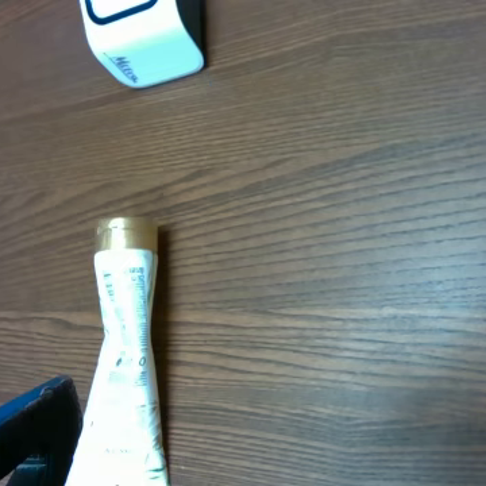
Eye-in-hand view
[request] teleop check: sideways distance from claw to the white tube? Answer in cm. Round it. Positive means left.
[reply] +12
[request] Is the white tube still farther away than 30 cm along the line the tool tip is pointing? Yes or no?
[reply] No.
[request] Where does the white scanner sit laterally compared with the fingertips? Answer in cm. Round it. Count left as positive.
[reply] +12
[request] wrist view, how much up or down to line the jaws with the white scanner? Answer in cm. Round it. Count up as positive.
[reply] +8
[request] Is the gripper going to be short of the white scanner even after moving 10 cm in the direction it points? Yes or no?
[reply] Yes.
